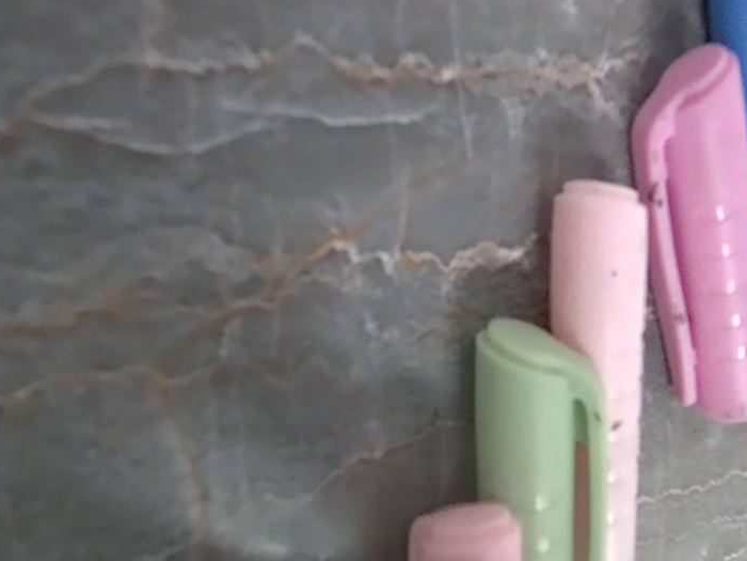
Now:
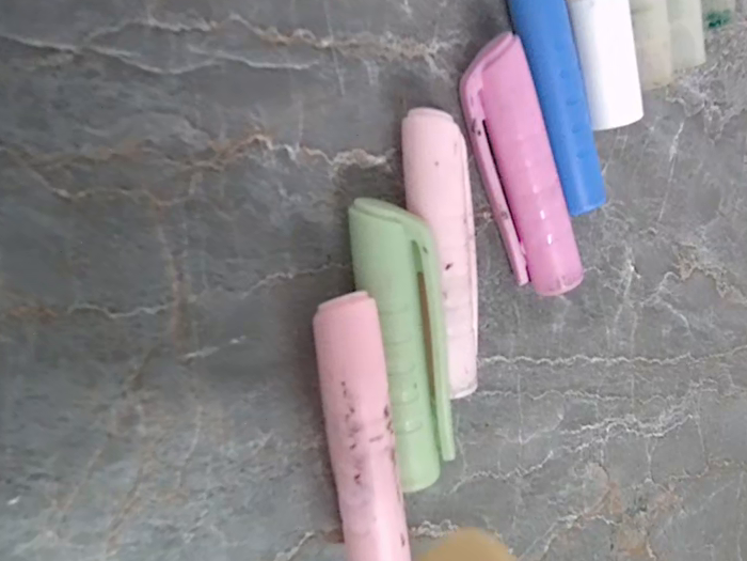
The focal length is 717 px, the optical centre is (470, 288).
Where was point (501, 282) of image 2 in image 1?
[655, 399]
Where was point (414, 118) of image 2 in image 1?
[578, 196]
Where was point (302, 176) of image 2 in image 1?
[402, 298]
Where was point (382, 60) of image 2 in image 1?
[529, 95]
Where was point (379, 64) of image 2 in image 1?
[524, 103]
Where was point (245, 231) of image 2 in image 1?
[312, 399]
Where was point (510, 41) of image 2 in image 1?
[725, 63]
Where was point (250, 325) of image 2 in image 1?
[314, 542]
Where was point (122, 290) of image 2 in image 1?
[103, 538]
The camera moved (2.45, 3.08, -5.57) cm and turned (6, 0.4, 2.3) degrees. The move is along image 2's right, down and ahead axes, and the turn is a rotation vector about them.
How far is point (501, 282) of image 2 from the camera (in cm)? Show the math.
Match in image 1: (655, 399)
Lens distortion: small
Corrected for the turn = (655, 399) rotated by (-6, -0.4, -2.3) degrees = (660, 469)
Shift in y = 469 - 282 = 187 px
Pixels from centre = 469 - 288 = 181 px
Depth = (focal length * move down - pixels from centre * move ahead) / shift = (717 * 3.08 - 181 * (-5.57)) / 187 = (2208.36 - (-1008.17)) / 187 = 3216.53 / 187 = 17.2 cm
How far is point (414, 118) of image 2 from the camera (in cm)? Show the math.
Match in image 1: (578, 196)
Lens distortion: small, but non-square pixels can throw off triangulation
Depth by eye: about 14.7 cm
